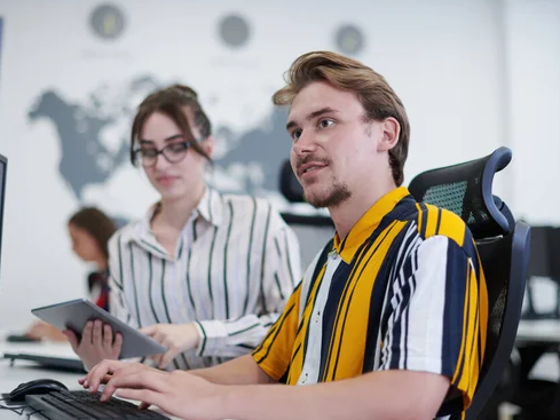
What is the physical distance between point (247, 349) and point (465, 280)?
3.01ft

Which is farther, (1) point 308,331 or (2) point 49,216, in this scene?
(2) point 49,216

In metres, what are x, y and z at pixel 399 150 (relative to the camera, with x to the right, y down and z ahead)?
(0.23, -0.11, 1.32)

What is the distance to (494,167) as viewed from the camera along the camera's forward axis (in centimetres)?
124

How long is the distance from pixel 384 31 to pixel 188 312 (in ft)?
12.2

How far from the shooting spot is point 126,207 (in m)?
4.51

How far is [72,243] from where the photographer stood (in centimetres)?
433

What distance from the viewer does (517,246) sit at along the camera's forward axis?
1.16 meters

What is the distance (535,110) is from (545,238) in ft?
5.53

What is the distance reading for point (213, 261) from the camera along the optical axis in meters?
1.96

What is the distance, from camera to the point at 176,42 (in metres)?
4.70

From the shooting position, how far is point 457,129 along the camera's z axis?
5.26 meters

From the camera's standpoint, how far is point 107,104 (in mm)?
4504

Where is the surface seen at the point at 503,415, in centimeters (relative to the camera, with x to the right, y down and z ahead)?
(142, 132, 445)

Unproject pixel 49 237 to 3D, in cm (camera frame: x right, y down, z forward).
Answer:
(-145, 17, 436)

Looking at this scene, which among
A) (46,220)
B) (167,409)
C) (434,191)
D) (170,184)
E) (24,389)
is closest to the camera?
(167,409)

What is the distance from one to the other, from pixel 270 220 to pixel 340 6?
3473 mm

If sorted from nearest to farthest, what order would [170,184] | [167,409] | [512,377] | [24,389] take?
[167,409] → [24,389] → [170,184] → [512,377]

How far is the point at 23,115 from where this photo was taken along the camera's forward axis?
436 centimetres

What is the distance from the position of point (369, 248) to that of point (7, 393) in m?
0.70

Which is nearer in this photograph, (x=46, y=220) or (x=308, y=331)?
(x=308, y=331)

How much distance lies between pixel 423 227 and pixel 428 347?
8.1 inches

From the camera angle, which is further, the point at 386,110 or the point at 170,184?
the point at 170,184
